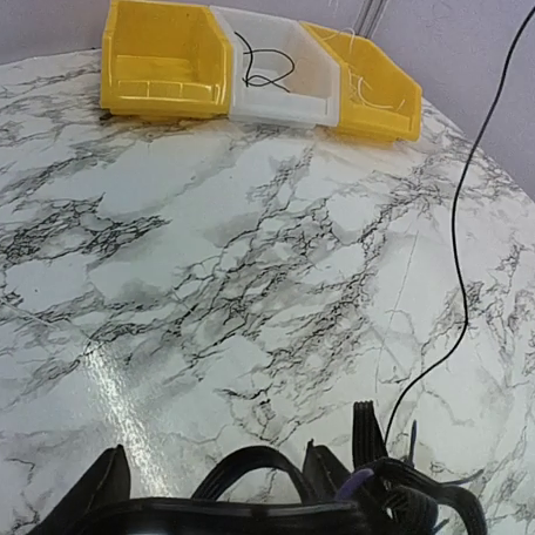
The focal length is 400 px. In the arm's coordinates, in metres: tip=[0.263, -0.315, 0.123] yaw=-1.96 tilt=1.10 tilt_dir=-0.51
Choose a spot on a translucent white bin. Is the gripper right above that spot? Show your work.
Translucent white bin: pixel (311, 103)
Going straight down, the gripper lands at: (170, 494)
Error right in the picture ≈ 0.119 m
Error up in the picture ≈ 0.340 m
Picture right, in the arm's axes = (cos(yaw), sin(yaw)) = (cos(-1.96), sin(-1.96)) = (-0.379, -0.925)
Picture up, in the arm's axes = (-sin(yaw), cos(yaw)) = (0.925, -0.379)
Move = error right × picture right + error up × picture up = 0.119 × (-0.379, -0.925) + 0.340 × (0.925, -0.379) = (0.269, -0.239) m
New position = tip + move = (0.263, -0.315) + (0.269, -0.239) = (0.532, -0.554) m
Distance to move = √(0.269² + (-0.239)²) = 0.360 m
Lined up (within 0.02 m)? 0.360 ≥ 0.02, so no
